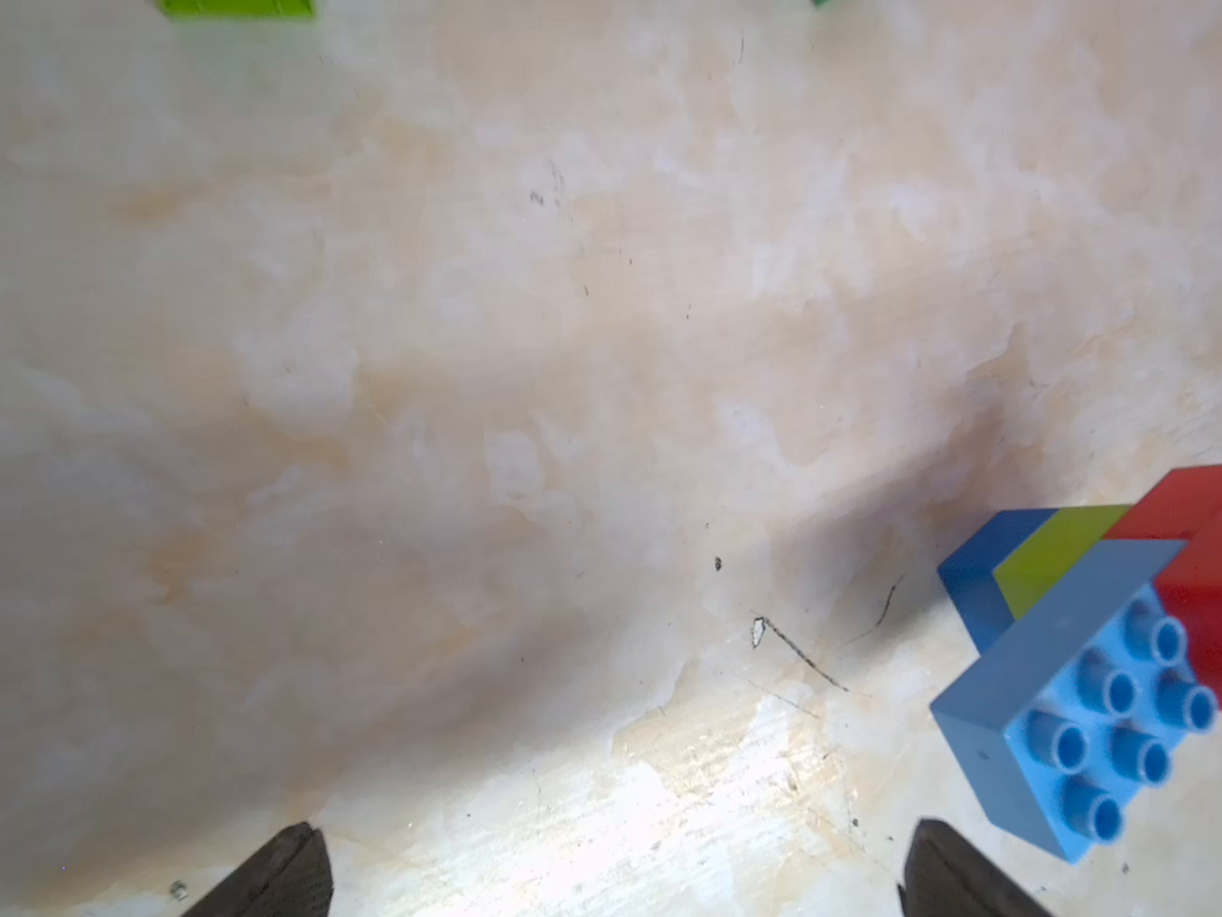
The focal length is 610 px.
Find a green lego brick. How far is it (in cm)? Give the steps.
Pixel: (1066, 536)
Edge pixels: (1004, 598), (1096, 506)
Size in the image = √((1096 − 1004)² + (598 − 506)²) = 130 px
Actual size ≈ 3.3 cm
Distance from the camera = focal length × actual size ÷ size in the image = 610 × 3.3 ÷ 130 = 15.5 cm
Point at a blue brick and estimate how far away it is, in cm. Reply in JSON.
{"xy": [1072, 709], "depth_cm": 12.1}
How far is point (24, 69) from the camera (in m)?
0.125
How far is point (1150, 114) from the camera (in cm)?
21.7
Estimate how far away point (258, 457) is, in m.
0.135
